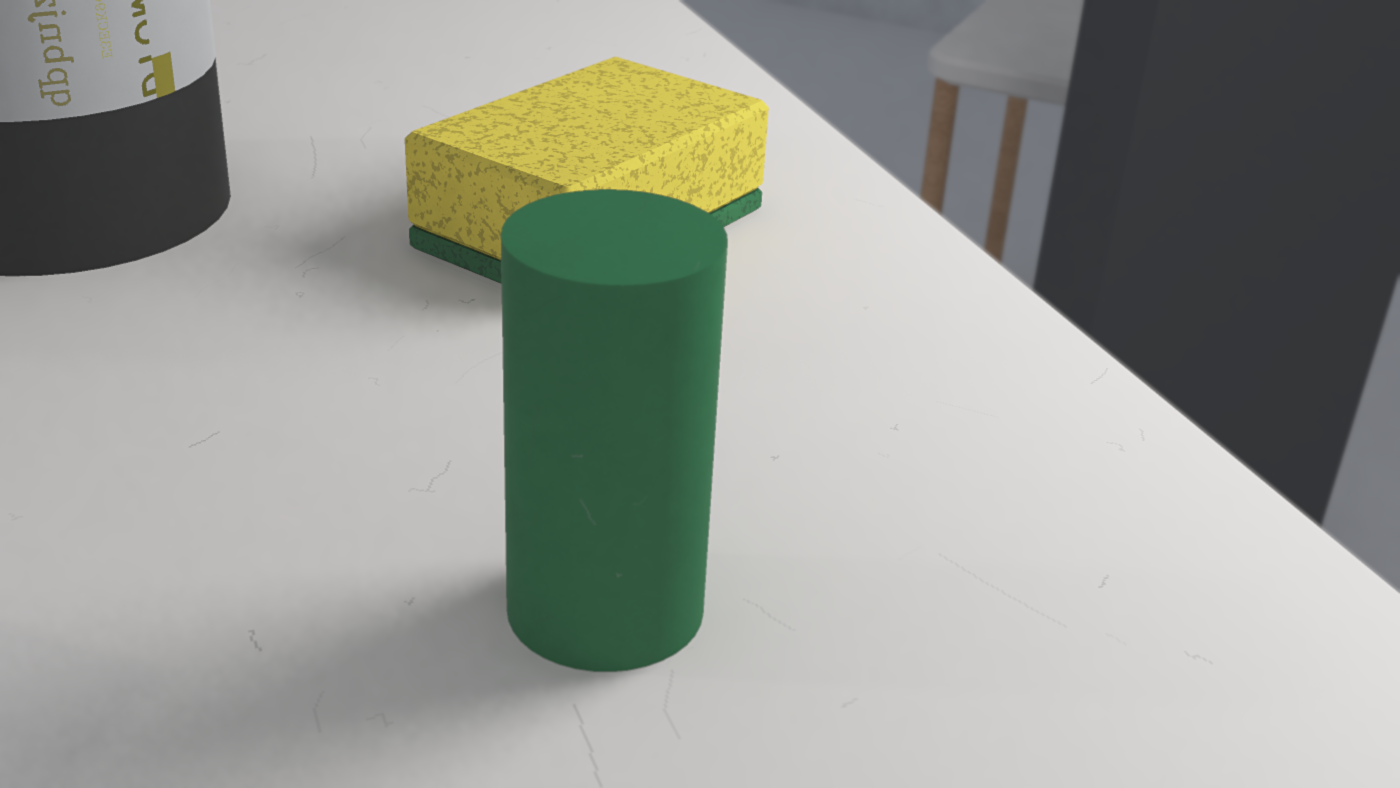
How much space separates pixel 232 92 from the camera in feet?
1.642

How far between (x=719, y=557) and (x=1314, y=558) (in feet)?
0.387

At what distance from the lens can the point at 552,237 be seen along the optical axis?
24.5 cm

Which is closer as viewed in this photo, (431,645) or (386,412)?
(431,645)

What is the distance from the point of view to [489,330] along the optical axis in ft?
1.223

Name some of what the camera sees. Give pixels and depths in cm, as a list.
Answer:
- cylinder [609,422]: 24.4 cm

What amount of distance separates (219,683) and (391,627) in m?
0.031

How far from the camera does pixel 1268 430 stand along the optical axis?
1599 millimetres

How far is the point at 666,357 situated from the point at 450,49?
1.108 feet

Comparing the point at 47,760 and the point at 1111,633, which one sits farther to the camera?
the point at 1111,633

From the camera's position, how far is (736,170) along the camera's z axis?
424 mm

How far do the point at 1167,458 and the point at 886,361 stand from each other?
68 millimetres

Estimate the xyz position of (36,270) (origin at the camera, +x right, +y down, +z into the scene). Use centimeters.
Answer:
(-16.3, -3.0, 38.4)

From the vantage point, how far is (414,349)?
363 mm

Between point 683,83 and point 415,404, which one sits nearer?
point 415,404

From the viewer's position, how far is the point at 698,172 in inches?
16.08

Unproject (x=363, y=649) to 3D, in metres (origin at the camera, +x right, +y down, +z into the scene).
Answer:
(-0.058, 0.044, 0.271)

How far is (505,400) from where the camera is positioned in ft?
0.840
